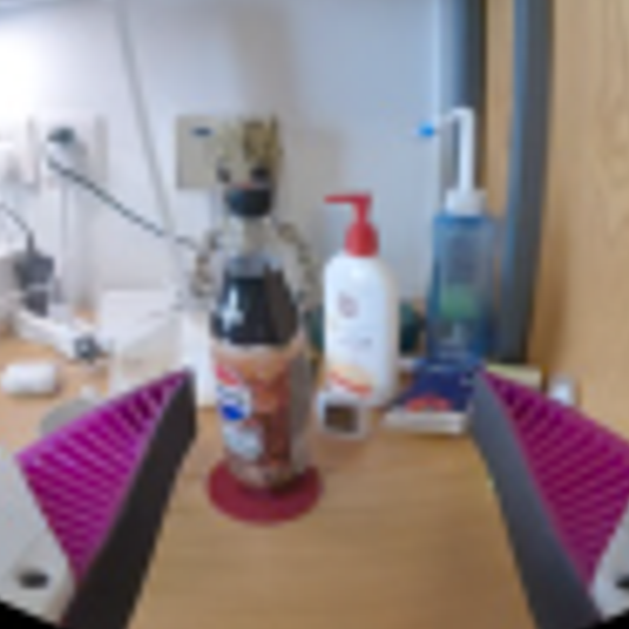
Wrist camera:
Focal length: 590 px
Prompt: How far does the dark bottle at x=260, y=355 sit from the white pump bottle at x=361, y=307 in mm?
Response: 155 mm

Prompt: Of the two, the white pump bottle at x=361, y=307 and the surface at x=618, y=104, which one is farther back?
Response: The white pump bottle at x=361, y=307

Prompt: camera to the blue-topped spray bottle at x=456, y=273 distance pls
(Unit: mm)
Response: 573 mm

Prompt: the depth at the dark bottle at x=260, y=355 in mm?
Response: 382 mm

Prompt: What's the z-distance of the round dark red coaster at x=267, y=497 from the camera in mm?
Response: 448 mm

Prompt: Depth estimate for the wooden desk at x=314, y=585, please. (Unit: mm)
Response: 370 mm

